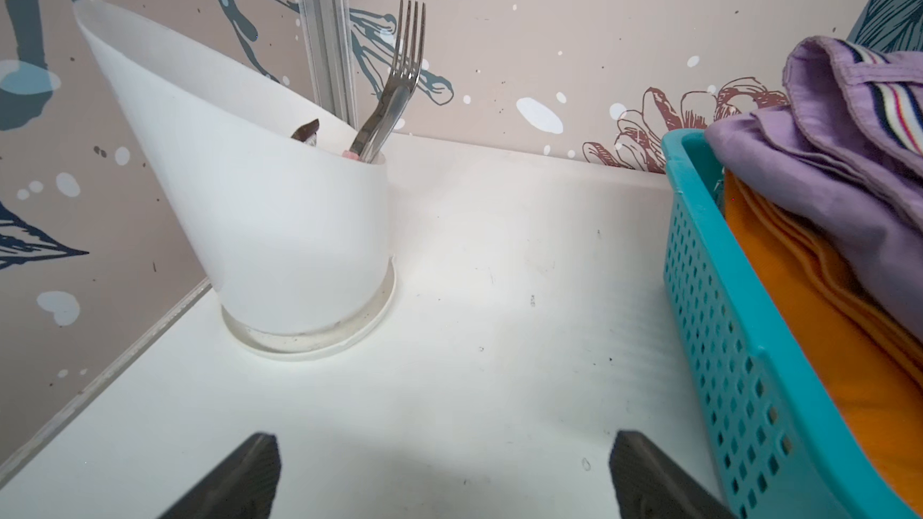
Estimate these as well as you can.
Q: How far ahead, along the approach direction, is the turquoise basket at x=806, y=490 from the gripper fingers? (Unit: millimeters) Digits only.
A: 6
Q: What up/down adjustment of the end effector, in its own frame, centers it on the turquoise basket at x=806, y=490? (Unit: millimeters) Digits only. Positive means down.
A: 29
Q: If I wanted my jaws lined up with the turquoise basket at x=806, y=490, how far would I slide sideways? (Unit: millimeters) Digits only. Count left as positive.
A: -113
